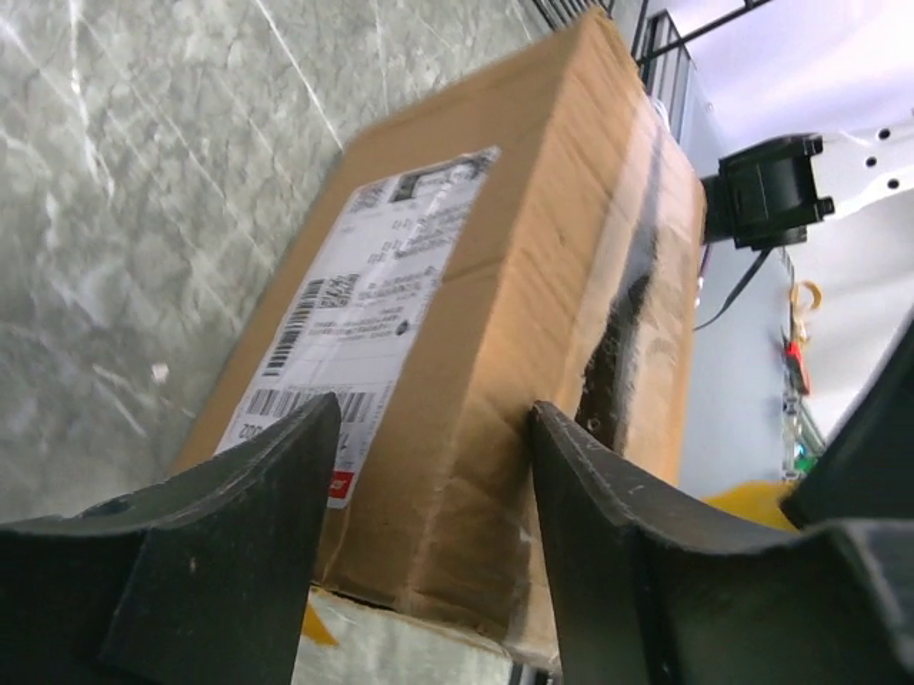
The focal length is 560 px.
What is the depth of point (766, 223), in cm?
45.8
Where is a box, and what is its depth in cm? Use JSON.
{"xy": [524, 203], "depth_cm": 15.9}
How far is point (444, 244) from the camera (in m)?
0.17
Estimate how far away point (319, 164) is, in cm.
27.0
